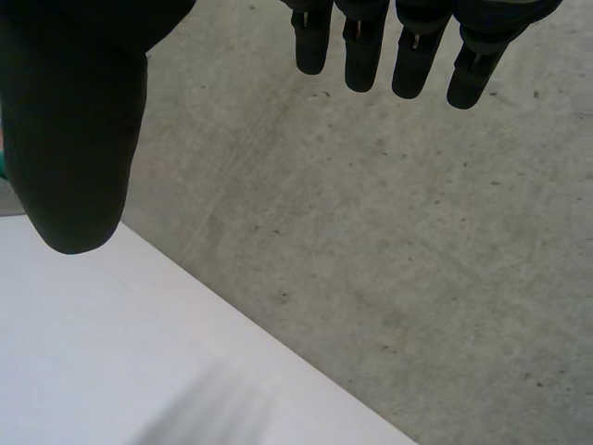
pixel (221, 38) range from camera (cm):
69
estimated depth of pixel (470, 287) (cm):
61
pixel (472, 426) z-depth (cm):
62
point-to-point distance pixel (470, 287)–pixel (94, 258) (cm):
61
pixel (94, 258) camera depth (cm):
56
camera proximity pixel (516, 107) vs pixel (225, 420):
pixel (225, 420)
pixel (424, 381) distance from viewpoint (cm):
63
